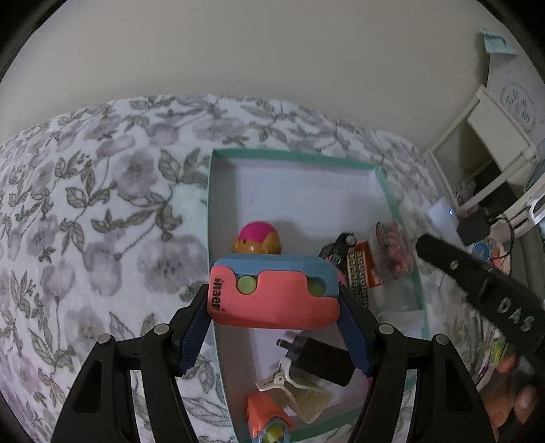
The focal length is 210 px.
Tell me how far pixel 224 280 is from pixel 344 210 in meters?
0.194

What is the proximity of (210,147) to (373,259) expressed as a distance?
9.34 inches

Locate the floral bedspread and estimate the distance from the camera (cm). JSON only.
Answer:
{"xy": [102, 204], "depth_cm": 18.5}

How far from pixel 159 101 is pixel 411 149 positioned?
54.5 centimetres

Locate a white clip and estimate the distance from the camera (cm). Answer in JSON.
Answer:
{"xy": [282, 378], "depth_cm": 12.7}

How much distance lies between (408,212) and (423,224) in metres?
0.039

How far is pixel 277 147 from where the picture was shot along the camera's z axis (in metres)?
0.275

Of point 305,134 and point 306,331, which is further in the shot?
point 305,134

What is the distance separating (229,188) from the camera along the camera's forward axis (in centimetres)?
22.6

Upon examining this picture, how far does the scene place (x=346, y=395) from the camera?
0.521 ft

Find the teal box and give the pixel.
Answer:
(213, 204)

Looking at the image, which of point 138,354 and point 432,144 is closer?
point 138,354

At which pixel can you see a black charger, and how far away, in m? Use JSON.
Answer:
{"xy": [320, 357], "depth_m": 0.138}

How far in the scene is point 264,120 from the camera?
0.296m

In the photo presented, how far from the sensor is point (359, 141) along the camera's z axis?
0.335m

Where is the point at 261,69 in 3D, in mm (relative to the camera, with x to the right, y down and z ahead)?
(-17, -292, 286)

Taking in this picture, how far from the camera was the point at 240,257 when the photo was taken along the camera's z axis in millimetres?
116

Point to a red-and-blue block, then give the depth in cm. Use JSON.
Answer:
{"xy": [273, 292], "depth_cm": 10.4}

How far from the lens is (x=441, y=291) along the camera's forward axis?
0.243 meters

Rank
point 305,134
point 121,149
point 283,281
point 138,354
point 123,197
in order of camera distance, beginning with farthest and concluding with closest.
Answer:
1. point 305,134
2. point 121,149
3. point 123,197
4. point 283,281
5. point 138,354

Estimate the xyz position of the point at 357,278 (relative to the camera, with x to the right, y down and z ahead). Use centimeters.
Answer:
(8.5, 4.4, 19.1)

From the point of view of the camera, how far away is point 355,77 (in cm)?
29.4
